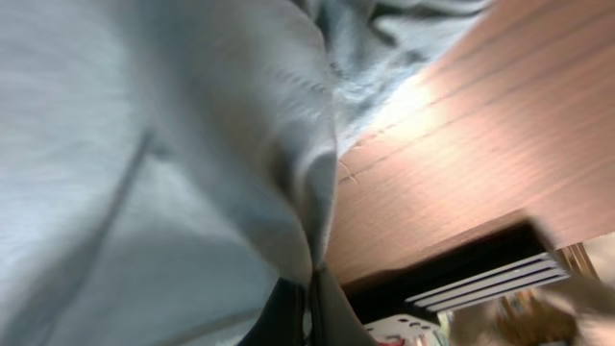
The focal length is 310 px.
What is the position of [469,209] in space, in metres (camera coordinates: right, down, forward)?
(0.100, 0.023, 0.188)

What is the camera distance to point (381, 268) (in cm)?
24.3

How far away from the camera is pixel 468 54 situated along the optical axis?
0.375 feet

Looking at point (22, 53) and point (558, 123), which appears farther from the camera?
point (558, 123)

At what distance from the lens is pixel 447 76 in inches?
4.76

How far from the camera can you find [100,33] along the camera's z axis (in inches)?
4.33

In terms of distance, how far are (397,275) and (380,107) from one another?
0.17 metres

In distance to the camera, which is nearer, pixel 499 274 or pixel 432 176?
pixel 432 176

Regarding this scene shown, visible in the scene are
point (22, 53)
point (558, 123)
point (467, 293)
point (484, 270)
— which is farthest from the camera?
point (467, 293)

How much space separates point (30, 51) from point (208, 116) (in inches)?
2.58

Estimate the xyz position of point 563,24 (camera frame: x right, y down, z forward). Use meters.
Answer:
(0.090, -0.051, 0.108)

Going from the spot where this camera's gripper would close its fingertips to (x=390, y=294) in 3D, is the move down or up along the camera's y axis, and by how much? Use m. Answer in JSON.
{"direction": "down", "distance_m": 0.067}

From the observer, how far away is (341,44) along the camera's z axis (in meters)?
0.11

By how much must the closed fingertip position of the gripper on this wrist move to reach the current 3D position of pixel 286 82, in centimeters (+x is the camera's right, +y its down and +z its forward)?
(-0.7, -6.9, 2.5)

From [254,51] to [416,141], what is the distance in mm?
83

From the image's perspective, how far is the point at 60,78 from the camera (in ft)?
0.40

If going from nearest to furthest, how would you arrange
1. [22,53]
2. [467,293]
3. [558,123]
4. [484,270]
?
[22,53] < [558,123] < [484,270] < [467,293]

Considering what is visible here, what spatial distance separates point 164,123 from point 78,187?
0.200 ft

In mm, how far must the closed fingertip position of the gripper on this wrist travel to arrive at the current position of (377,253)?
141

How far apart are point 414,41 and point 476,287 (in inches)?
7.93

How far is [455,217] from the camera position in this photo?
19.4 cm

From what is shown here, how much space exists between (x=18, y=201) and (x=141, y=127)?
0.264 ft

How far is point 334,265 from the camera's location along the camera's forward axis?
0.23 metres

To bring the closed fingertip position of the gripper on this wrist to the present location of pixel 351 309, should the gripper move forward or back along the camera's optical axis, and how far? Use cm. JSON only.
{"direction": "back", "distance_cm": 3.0}

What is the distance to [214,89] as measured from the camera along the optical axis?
0.406ft

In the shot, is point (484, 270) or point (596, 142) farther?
point (484, 270)

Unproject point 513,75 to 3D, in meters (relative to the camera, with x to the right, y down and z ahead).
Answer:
(0.082, -0.038, 0.122)
